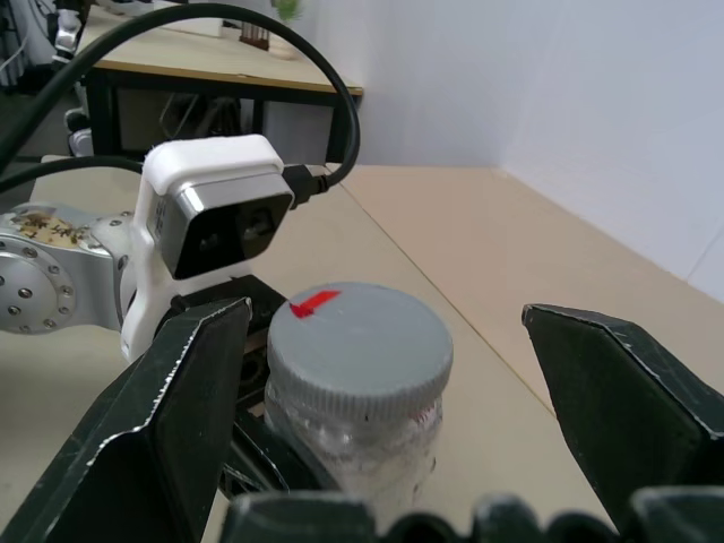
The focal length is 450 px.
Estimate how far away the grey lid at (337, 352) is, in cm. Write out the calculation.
Physical size ≈ 4.5 cm
Edge pixels: (268, 352), (451, 352)
Size in pixels = 451 − 268 = 183 px
Depth = focal length × physical size ÷ size in pixels = 450 × 4.5 ÷ 183 = 11.1 cm
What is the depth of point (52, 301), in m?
0.214
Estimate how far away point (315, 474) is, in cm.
10.6
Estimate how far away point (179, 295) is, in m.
0.170
